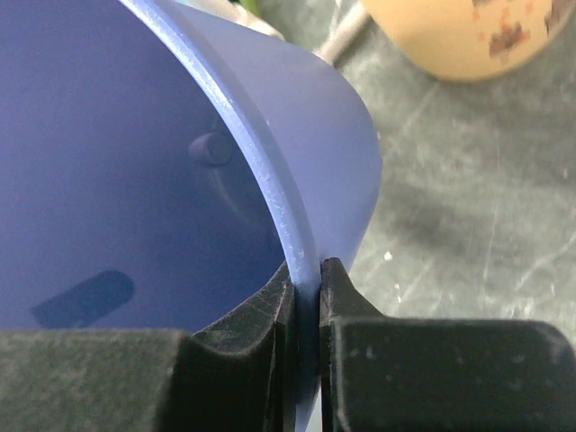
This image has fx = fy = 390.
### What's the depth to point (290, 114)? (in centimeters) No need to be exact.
12 centimeters.

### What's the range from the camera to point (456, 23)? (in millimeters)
319 millimeters.

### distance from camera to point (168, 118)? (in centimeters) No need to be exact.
23 centimeters.

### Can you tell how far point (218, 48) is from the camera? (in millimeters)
107 millimeters.

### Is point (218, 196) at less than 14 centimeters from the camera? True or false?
False.

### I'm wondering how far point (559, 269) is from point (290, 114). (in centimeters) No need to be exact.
39 centimeters.

